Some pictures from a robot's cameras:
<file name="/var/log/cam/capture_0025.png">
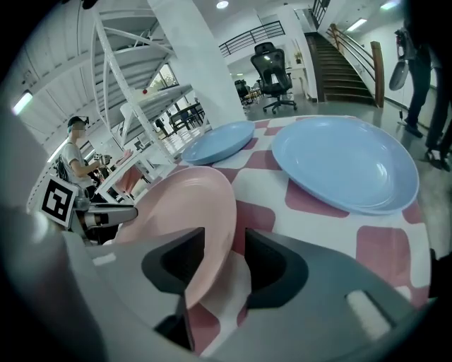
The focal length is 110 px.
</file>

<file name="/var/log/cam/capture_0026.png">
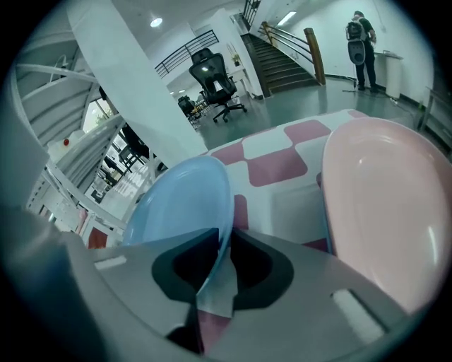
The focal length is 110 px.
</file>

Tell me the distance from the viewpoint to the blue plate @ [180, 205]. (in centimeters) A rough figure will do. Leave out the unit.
17
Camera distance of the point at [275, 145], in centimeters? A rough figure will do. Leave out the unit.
18
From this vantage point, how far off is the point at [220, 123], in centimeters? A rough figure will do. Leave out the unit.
184
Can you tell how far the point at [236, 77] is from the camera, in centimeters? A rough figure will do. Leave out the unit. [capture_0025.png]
493
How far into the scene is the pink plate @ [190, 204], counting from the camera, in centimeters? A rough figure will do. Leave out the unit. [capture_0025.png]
19
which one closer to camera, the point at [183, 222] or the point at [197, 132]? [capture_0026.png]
point at [183, 222]
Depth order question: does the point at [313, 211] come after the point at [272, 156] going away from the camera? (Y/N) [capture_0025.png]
N
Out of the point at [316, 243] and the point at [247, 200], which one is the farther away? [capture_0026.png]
point at [247, 200]
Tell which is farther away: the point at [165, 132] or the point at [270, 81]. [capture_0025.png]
point at [165, 132]
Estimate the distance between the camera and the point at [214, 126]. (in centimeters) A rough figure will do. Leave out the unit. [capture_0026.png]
187
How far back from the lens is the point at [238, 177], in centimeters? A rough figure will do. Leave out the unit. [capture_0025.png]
20
